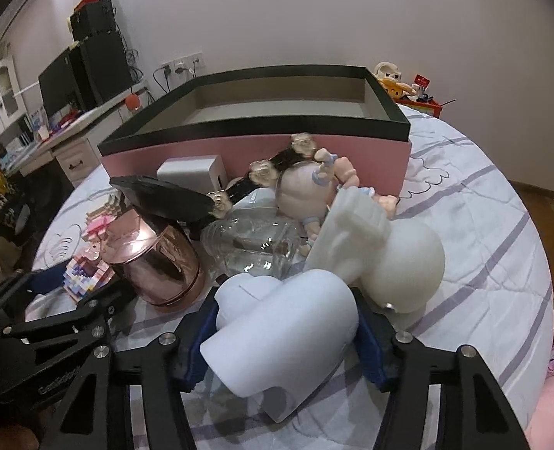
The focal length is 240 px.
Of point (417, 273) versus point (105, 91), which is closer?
point (417, 273)

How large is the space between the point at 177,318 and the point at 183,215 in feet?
0.193

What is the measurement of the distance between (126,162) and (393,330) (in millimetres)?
245

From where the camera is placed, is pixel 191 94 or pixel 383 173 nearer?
pixel 383 173

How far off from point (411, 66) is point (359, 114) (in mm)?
1004

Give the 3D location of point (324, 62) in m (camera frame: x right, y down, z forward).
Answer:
(0.218, -0.767, 0.916)

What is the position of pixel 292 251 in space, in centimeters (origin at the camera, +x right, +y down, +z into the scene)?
(0.9, 1.5, 13.6)

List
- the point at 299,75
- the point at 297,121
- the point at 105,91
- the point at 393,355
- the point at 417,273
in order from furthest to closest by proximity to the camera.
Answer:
the point at 105,91 > the point at 299,75 > the point at 297,121 > the point at 417,273 > the point at 393,355

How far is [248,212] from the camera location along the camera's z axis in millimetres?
151

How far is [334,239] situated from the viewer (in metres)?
0.095

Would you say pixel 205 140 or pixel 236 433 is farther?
pixel 205 140

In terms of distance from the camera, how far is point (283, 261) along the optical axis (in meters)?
0.131

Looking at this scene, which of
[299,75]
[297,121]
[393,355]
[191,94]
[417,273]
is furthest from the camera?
[191,94]

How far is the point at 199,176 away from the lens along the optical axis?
0.534 feet

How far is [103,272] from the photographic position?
122 millimetres

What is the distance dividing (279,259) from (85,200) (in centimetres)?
25.8

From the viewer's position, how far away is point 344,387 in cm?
8.4

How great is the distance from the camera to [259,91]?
340mm

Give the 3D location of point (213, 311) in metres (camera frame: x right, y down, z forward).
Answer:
(-0.027, 0.035, 0.092)

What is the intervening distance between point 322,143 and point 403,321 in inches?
4.73

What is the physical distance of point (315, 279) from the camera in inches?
3.26

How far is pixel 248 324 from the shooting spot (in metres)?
0.069

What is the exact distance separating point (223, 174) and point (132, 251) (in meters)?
0.101
